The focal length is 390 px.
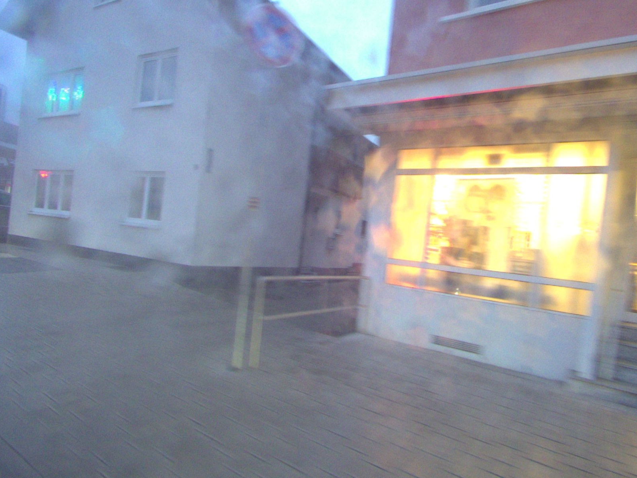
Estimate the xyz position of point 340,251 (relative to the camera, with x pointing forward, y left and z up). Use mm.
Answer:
(14291, -834, -456)

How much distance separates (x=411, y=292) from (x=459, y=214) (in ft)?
4.31

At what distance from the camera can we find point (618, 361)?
172 inches

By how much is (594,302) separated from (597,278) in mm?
266

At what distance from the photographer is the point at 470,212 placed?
17.8 ft

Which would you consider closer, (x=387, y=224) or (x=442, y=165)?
(x=442, y=165)

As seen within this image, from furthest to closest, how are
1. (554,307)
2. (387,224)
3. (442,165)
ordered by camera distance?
(387,224)
(442,165)
(554,307)

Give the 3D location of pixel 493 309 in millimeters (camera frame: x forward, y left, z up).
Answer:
(5042, -2323, -898)

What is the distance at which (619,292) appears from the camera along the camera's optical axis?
5083 millimetres

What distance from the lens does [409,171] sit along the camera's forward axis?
5.97 m

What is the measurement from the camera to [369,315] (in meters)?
6.15

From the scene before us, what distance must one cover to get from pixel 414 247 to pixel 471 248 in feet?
2.75

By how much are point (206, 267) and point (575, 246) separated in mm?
7138

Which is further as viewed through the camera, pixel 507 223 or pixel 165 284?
pixel 165 284

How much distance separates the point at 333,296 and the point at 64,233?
7.61 m

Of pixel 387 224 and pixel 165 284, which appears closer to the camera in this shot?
pixel 387 224

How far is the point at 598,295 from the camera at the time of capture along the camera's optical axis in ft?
13.7

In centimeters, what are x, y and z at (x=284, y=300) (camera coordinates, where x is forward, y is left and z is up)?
(917, 78, -139)

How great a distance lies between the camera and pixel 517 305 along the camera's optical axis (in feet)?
16.1

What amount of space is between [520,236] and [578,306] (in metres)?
1.08

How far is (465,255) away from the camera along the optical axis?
5.46 meters

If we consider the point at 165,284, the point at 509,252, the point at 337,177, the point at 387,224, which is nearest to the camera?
the point at 509,252

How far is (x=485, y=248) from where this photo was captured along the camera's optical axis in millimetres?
5281
